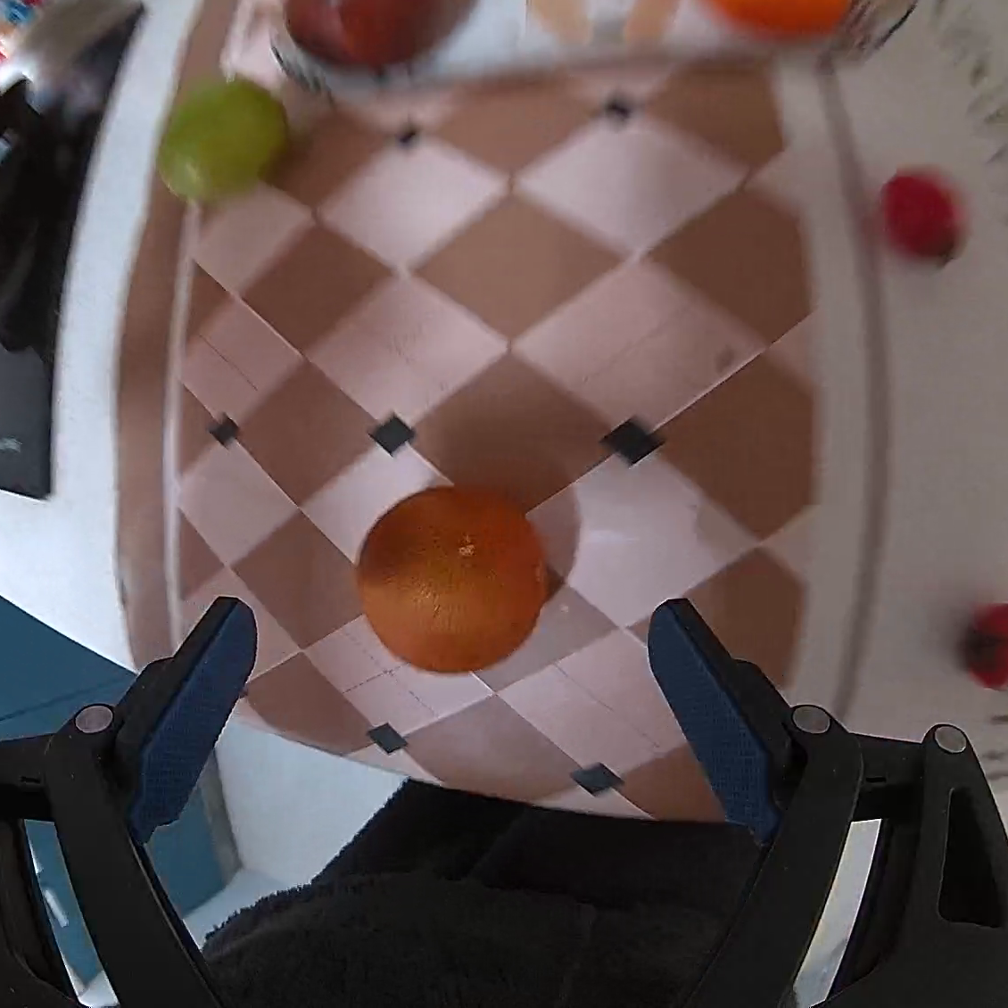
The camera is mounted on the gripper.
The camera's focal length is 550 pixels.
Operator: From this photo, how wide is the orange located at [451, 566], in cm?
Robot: About 5.3 centimeters across.
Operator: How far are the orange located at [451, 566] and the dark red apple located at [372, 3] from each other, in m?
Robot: The distance is about 0.192 meters.
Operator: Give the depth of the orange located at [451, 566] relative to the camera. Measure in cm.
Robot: 14.0 centimeters.
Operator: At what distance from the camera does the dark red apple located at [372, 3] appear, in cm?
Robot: 14.5 centimeters.
